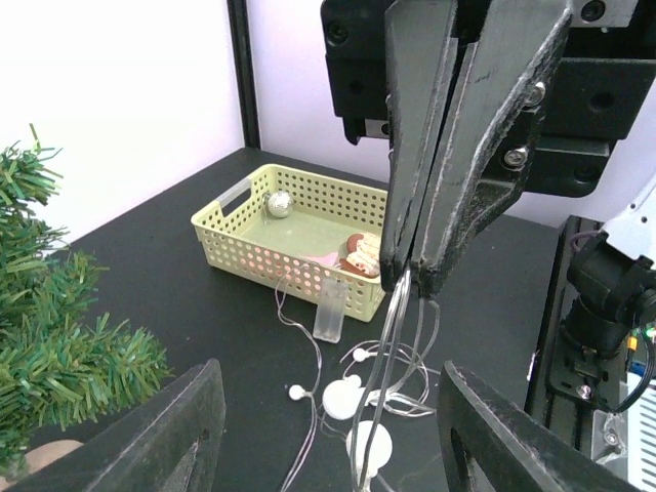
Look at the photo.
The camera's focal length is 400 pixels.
(1) the depth at pixel (522, 181)?
Solution: about 13.0 cm
(2) distance from camera to pixel (299, 84)?
Solution: about 87.4 cm
(3) Looking at this photo, what's the depth of pixel (573, 160)?
Solution: about 13.5 cm
(4) Tell me the distance from the camera to pixel (475, 288).
Solution: about 58.3 cm
(5) Would you say pixel (565, 190) is behind pixel (161, 304), depth-wise, from the camera's view? (yes/no)
Solution: no
(6) What depth does the camera see pixel (39, 212) at?
Solution: about 63.4 cm
